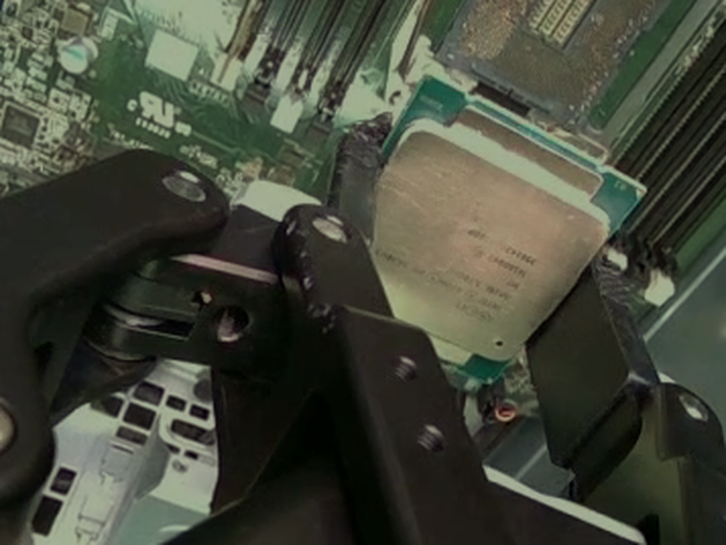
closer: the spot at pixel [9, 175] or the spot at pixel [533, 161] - the spot at pixel [533, 161]
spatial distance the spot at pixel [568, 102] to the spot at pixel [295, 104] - 8.2 centimeters
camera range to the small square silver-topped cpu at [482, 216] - 14.3 centimeters
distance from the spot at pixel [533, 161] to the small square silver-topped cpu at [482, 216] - 1.4 centimeters
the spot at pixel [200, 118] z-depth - 25.8 centimeters
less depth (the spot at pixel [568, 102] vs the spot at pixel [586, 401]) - the spot at pixel [586, 401]
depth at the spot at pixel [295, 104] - 23.6 centimeters
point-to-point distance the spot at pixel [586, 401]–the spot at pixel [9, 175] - 21.7 centimeters
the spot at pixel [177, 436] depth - 31.7 centimeters
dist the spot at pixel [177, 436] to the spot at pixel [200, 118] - 12.8 centimeters
